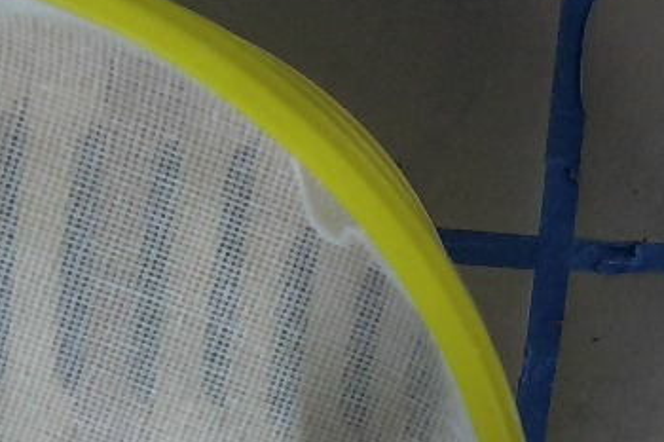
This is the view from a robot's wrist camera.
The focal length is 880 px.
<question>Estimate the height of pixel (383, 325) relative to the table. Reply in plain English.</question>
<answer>Its height is 8.7 cm.</answer>
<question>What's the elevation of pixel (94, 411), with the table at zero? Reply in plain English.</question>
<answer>It's 8.1 cm up.</answer>
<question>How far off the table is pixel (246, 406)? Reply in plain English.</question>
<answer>Its height is 8.3 cm.</answer>
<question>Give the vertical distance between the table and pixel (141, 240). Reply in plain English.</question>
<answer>It's 8.2 cm up.</answer>
